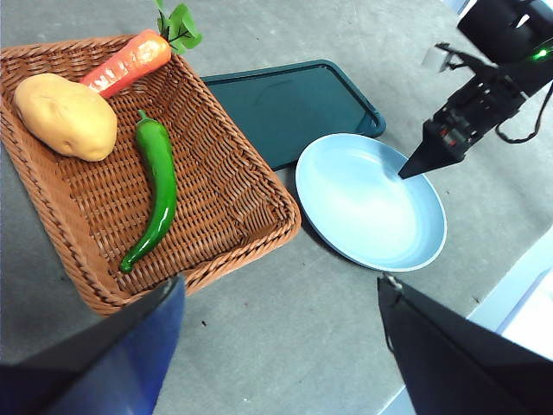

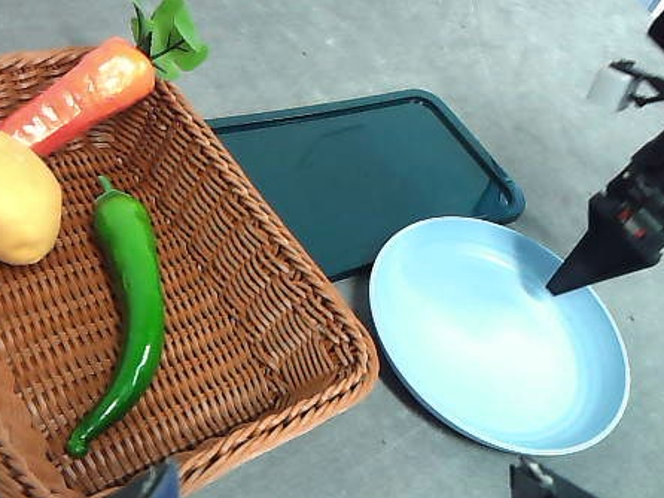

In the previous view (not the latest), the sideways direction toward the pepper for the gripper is left.
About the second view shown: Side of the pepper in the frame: left.
